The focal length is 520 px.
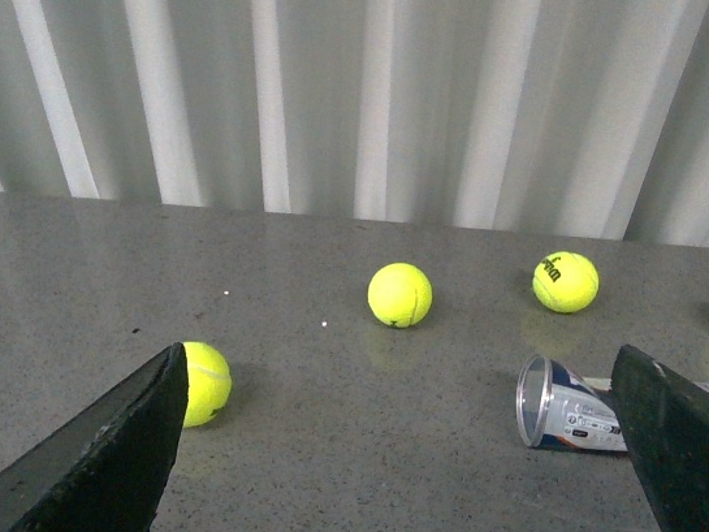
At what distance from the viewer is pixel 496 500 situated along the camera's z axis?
0.391 m

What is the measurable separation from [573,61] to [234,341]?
1.739ft

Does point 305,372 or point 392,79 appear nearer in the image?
point 305,372

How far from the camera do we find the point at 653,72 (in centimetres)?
61.8

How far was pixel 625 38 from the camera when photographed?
62.0 cm

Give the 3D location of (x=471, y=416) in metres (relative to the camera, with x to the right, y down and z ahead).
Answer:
(0.103, 0.132, 0.458)

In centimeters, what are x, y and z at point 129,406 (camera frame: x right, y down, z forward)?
(-3.4, 2.1, 7.9)

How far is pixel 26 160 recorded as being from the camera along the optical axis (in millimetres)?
794

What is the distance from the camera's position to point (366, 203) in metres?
0.758

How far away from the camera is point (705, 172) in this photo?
2.262 feet

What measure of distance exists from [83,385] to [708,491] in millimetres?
487

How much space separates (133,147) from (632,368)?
0.798 metres

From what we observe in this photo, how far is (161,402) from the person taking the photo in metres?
0.087

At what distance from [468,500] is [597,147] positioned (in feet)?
1.675

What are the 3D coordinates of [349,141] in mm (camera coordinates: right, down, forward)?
(-7, -174, 719)

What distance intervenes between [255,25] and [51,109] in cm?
32.3

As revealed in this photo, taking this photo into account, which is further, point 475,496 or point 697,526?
point 475,496

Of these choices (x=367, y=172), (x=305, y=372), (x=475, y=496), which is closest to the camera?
(x=475, y=496)

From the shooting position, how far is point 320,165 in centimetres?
74.8

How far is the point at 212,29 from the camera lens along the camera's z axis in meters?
0.659

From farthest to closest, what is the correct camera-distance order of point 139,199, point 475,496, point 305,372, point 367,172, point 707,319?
point 139,199
point 367,172
point 707,319
point 305,372
point 475,496

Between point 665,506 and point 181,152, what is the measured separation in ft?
2.417

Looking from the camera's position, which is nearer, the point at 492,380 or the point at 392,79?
the point at 492,380
